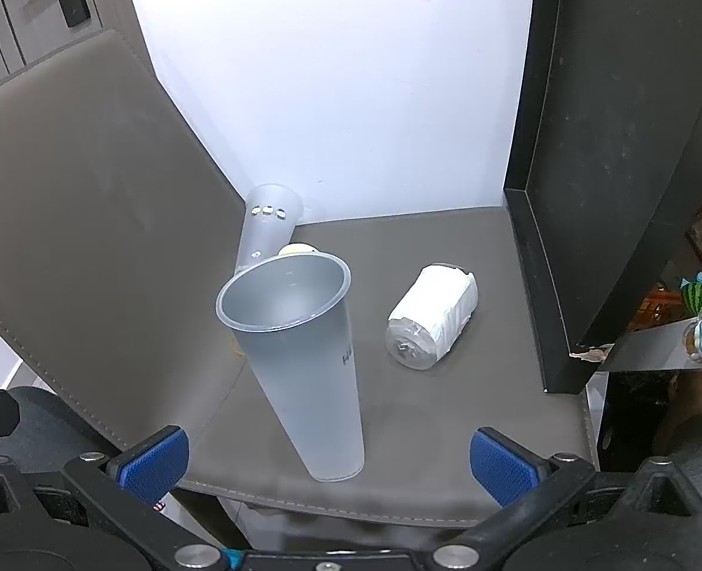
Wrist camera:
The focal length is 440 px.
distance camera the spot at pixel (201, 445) roughly 40.4 centimeters
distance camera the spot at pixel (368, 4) roughly 46.4 centimeters
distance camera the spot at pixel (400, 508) roughly 32.7 centimeters
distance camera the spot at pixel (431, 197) roughly 65.0 centimeters
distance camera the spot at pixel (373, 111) roughly 57.0 centimeters
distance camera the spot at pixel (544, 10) roughly 41.8 centimeters
